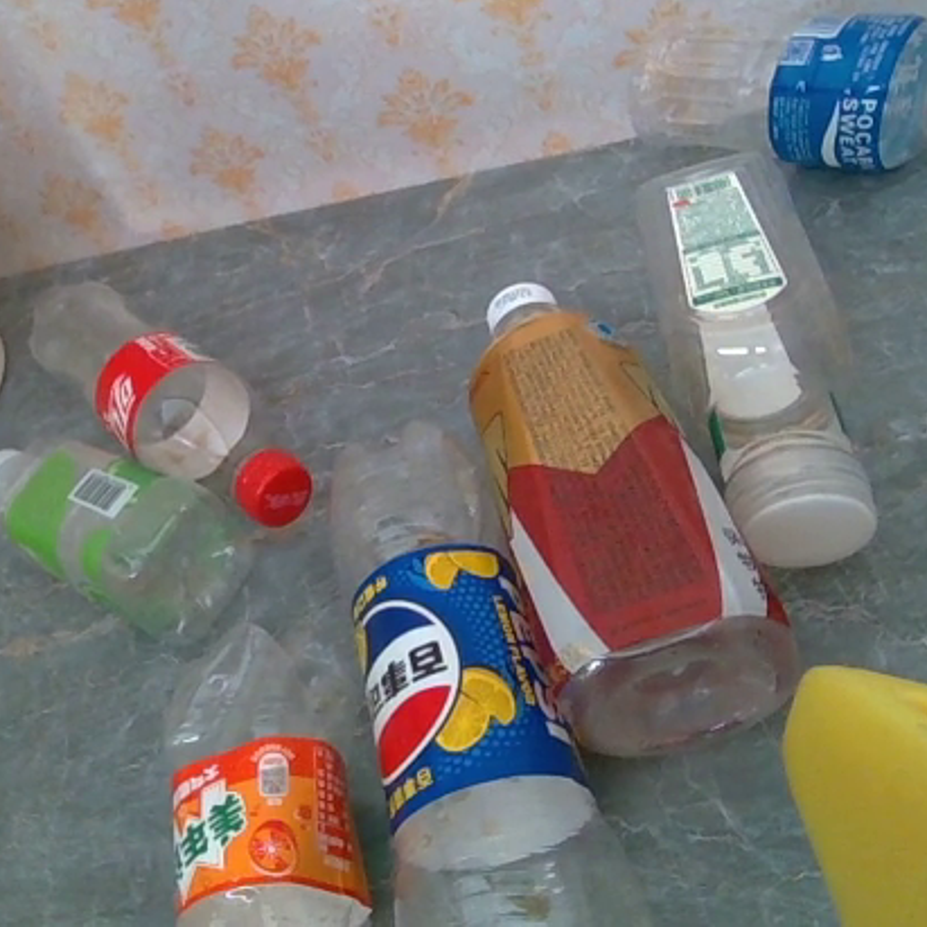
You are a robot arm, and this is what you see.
**After mirroring the image left-to-right, which would appear higher, the big brown-and-red bottle at x=619, y=522 or the small orange-labelled bottle at x=269, y=826?**
The big brown-and-red bottle.

**If a robot misplaced the big brown-and-red bottle at x=619, y=522 onto the blue-labelled bottle at x=461, y=713's location, which direction in the image fixes it, left or right?**
Right.

**Which direction, right or left from the camera's perspective, does the blue-labelled bottle at x=461, y=713 travel if someone pushes it directly away from the big brown-and-red bottle at x=619, y=522?**
Left.

**If you covered the half of the photo that doesn't show the small orange-labelled bottle at x=269, y=826, which half would stay visible, left or right?**
Left.

